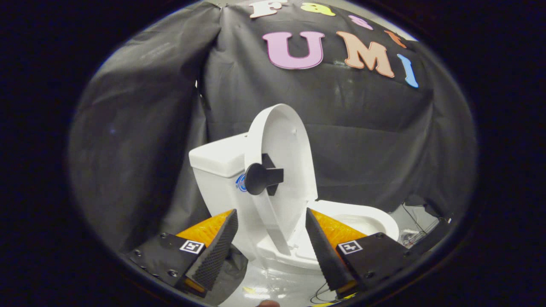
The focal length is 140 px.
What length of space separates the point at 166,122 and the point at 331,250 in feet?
1.864

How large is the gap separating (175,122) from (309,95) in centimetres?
58.9

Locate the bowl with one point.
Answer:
(362, 217)

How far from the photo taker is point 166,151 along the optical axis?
0.386m

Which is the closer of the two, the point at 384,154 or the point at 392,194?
the point at 384,154

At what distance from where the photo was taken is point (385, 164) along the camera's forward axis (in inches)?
25.72

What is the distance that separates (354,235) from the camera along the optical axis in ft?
0.274

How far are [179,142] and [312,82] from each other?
642mm

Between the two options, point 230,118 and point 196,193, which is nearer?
point 196,193

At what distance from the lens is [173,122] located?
40.0 cm

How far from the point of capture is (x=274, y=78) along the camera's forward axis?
1.807ft

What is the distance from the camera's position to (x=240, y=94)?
1.930 ft

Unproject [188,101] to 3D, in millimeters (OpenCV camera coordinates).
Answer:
(-376, -283, 460)

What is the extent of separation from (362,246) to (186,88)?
0.697 meters

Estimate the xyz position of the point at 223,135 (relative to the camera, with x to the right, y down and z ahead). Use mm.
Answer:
(-253, -128, 628)

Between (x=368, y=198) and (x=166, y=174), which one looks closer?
(x=166, y=174)

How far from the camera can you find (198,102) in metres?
0.529

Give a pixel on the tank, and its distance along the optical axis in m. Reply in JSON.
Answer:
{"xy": [217, 160], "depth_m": 0.224}

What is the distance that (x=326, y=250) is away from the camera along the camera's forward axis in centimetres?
7.3
